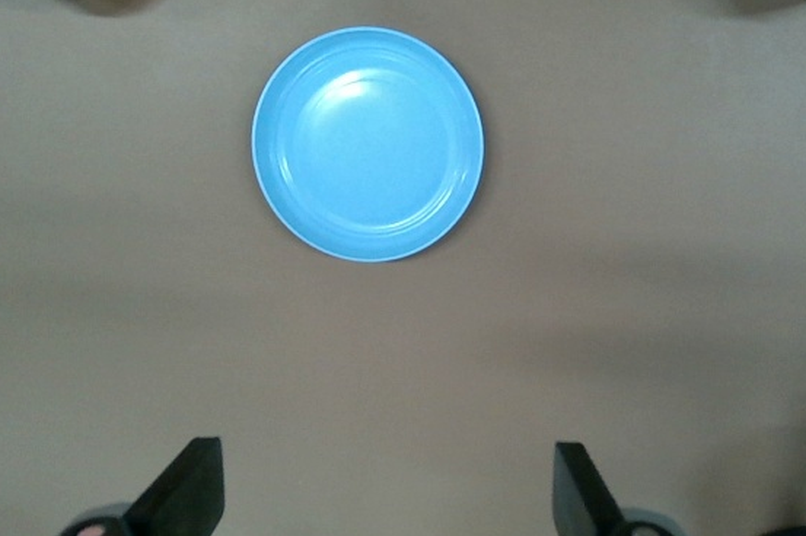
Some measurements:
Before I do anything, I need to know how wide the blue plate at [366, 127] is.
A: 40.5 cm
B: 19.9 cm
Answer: B: 19.9 cm
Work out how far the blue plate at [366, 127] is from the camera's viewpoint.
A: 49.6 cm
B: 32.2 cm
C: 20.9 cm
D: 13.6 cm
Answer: A: 49.6 cm
